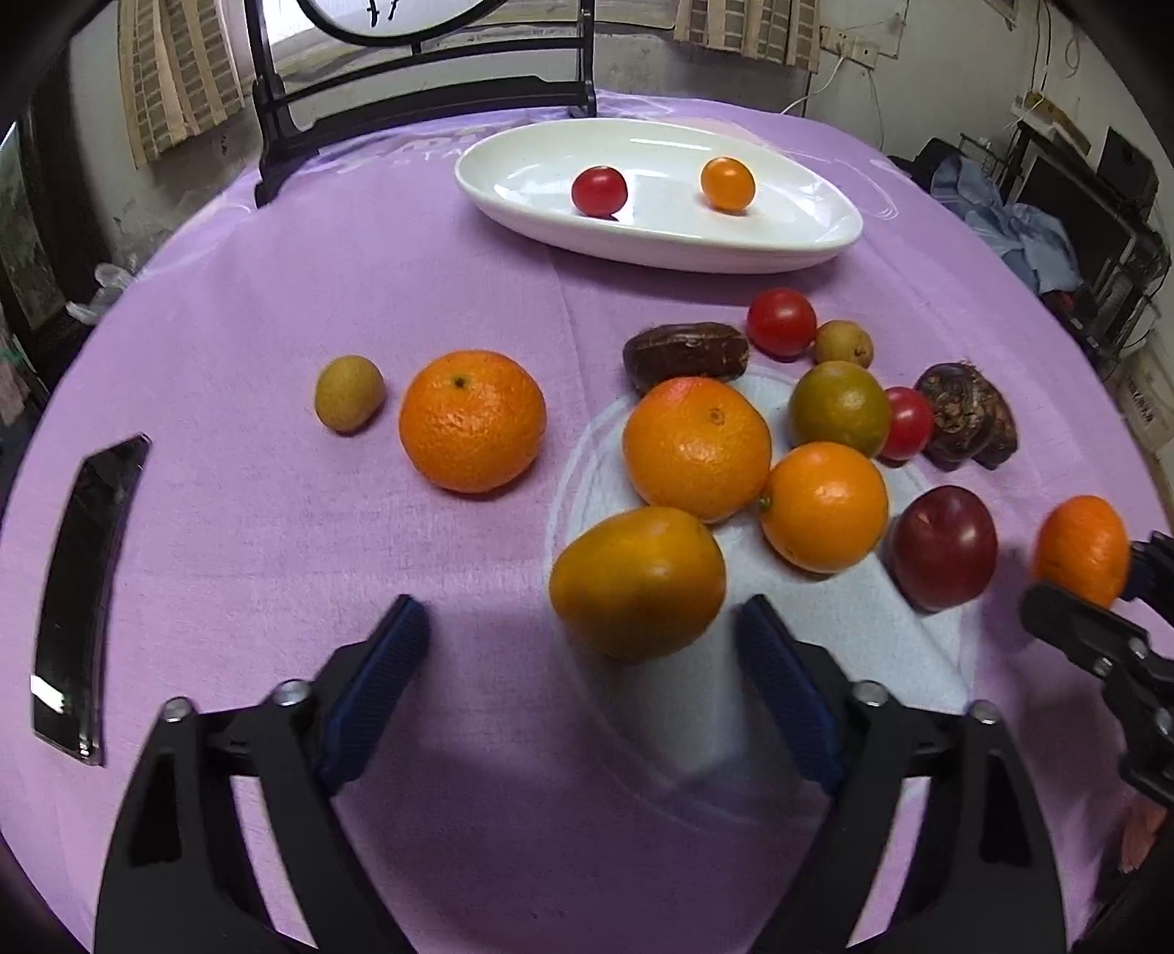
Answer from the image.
[request] In a re-render with exponential distance fog, which would show weaker contrast, the cherry tomato located at (600,191) or the dark red plum?
A. the cherry tomato
B. the dark red plum
[reply] A
[request] Coming at the cherry tomato located at (600,191) from the same side as the dark red plum: is that the left or right in the camera image?
A. left
B. right
[reply] B
[request] If the cherry tomato located at (600,191) were slid straight toward the dark red plum, would it move right or left across the image?
A. left
B. right
[reply] B
